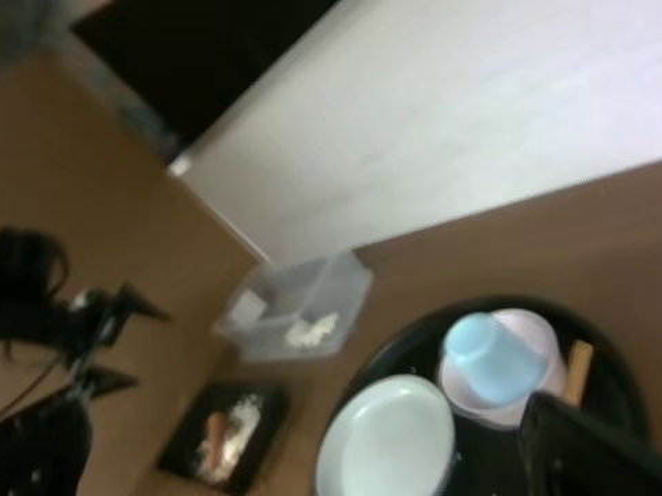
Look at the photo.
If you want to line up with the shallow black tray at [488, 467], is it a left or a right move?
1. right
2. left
1
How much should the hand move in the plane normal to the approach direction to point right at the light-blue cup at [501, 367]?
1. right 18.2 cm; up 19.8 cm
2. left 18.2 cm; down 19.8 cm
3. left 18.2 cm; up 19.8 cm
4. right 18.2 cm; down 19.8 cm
4
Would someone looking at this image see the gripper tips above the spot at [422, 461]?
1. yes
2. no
1
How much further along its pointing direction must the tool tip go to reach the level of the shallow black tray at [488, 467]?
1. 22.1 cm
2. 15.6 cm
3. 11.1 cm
1
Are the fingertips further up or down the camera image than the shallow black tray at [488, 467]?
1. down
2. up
2
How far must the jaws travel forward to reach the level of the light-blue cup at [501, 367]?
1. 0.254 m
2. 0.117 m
1
